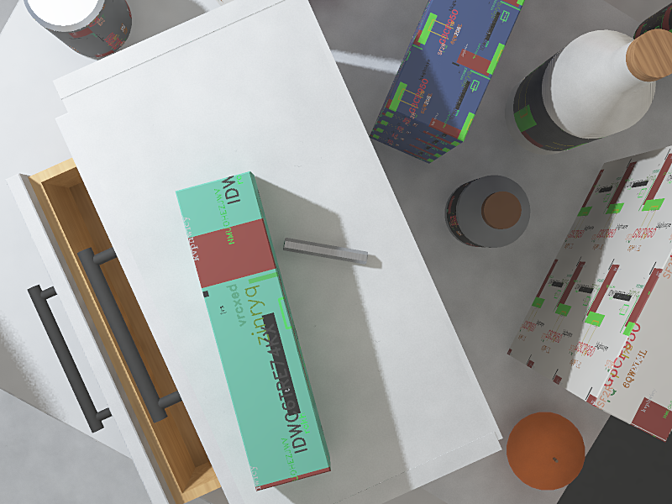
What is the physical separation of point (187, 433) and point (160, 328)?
0.271m

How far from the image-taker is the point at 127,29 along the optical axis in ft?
2.939

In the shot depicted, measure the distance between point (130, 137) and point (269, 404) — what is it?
0.628 feet

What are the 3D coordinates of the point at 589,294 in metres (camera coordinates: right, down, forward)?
(0.192, 0.032, 0.765)

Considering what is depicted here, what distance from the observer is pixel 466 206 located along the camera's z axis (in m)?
0.828

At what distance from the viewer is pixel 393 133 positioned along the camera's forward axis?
0.825m

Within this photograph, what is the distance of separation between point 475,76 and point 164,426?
1.292ft

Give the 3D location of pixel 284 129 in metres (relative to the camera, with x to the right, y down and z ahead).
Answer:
(-0.033, -0.078, 0.644)

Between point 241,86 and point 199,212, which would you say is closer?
point 199,212

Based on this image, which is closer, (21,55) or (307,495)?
(307,495)

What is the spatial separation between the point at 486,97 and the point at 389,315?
0.345 metres

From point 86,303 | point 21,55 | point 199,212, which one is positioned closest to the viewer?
point 199,212

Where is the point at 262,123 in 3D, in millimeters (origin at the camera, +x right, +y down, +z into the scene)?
(-47, -82, 643)

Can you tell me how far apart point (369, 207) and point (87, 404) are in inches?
13.33

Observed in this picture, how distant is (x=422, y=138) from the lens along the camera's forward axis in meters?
0.779

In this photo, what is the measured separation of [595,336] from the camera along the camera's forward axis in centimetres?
70.0

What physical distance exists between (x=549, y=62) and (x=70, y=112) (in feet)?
1.184

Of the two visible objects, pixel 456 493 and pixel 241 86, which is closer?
pixel 241 86

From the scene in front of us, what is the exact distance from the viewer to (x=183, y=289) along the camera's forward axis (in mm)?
644

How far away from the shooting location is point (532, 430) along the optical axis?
2.868 ft

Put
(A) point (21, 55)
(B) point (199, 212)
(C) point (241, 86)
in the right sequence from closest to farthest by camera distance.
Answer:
(B) point (199, 212) → (C) point (241, 86) → (A) point (21, 55)

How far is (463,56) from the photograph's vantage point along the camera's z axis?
707 millimetres

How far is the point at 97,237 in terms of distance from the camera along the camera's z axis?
0.900 metres
